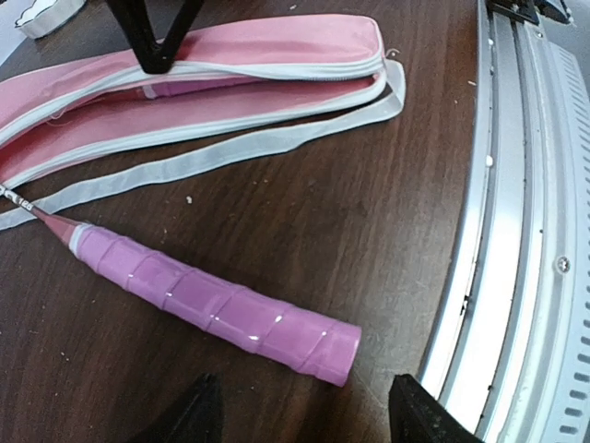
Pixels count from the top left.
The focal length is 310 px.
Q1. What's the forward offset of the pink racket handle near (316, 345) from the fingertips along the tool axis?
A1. The pink racket handle near (316, 345) is 3.0 cm ahead.

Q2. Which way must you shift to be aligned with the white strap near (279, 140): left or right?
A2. For the white strap near (279, 140), it's left.

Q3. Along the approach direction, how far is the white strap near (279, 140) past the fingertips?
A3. That'd be 13.2 cm.

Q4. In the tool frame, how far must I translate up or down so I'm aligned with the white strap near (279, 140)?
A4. The up/down move of the end effector in its own frame that lines it up with the white strap near (279, 140) is 6.0 cm up.

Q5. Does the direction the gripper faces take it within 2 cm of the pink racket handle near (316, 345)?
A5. yes

